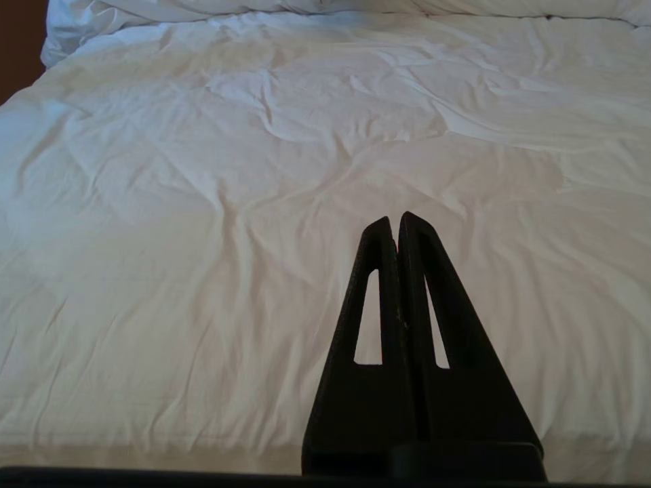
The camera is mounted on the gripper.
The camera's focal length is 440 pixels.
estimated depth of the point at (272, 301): 0.463 m.
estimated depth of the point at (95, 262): 0.528 m.
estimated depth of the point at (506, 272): 0.467 m.
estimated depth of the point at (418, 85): 0.828 m.
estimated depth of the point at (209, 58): 0.974 m.
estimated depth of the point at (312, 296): 0.464 m.
